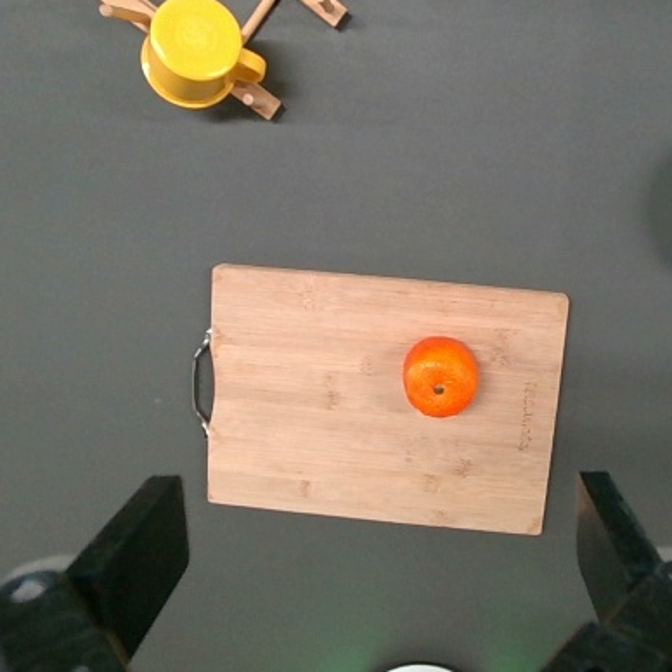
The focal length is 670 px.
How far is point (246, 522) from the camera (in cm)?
67.4
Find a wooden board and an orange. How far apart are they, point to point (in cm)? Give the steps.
Wooden board: pixel (314, 428), depth ≈ 64.7 cm
Orange: pixel (439, 369), depth ≈ 57.8 cm
Difference across the image ≈ 13.7 cm
Depth difference = 64.7 - 57.8 = 6.9 cm
Distance = √(difference across the image² + depth difference²) = √(13.7² + 6.9²) = 15.3 cm
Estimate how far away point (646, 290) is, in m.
0.623
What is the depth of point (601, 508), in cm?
13.1
